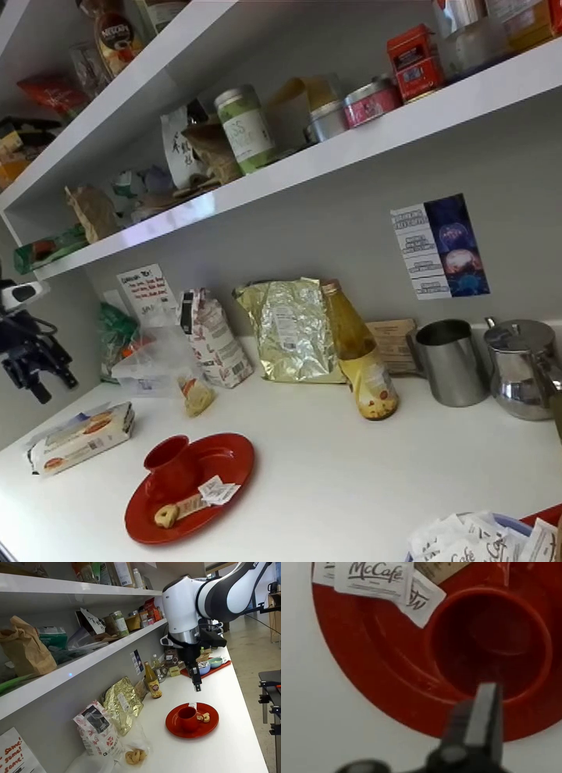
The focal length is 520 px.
depth of the spot at pixel <481, 764>
(in mm) Answer: About 113 mm
i need the depth for the spot at pixel <282, 617>
(in mm) Answer: About 519 mm
How far away from the viewer does the spot at pixel <457, 651> sit, in mm? Answer: About 424 mm
what is distance between the spot at pixel <513, 606> and the spot at pixel <282, 617>
(in mm) Answer: About 219 mm
So how far away from us is the spot at pixel <329, 649> in this picture, in mm? Answer: About 496 mm
Depth reading at the spot at pixel <513, 606>, in mm? Answer: About 429 mm
